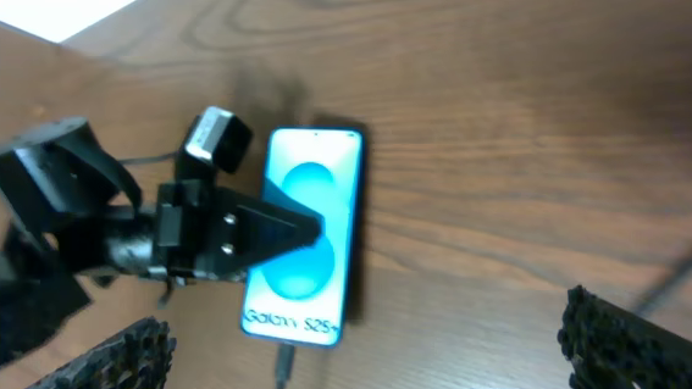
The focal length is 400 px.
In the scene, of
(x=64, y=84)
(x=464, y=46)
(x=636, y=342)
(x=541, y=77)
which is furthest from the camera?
(x=64, y=84)

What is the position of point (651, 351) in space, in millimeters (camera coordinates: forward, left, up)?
(67, -53, -27)

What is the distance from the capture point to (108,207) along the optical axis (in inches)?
11.41

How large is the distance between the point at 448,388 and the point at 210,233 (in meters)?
0.18

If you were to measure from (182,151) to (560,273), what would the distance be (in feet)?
0.88

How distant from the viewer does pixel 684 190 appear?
0.619 ft

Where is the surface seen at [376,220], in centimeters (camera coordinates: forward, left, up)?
(28.9, -2.2, -1.9)

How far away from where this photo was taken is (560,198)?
0.22 meters

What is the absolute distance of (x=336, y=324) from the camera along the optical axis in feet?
0.93

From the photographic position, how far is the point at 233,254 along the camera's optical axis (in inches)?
10.94

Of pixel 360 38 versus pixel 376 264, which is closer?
pixel 376 264

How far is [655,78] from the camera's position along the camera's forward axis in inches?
7.99

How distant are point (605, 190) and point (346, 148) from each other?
171 mm

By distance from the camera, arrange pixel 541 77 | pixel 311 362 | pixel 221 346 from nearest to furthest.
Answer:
pixel 541 77 → pixel 311 362 → pixel 221 346

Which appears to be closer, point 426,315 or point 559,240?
point 559,240

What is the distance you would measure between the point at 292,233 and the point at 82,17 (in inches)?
26.59

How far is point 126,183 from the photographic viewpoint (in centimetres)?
27.9

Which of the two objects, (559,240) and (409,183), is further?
(409,183)

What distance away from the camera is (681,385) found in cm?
6.0

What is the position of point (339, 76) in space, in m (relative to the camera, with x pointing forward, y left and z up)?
(0.334, 0.005, 0.100)

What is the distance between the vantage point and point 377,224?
288 millimetres

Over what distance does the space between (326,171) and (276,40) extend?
169 mm

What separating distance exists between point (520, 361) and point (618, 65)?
17.2 cm
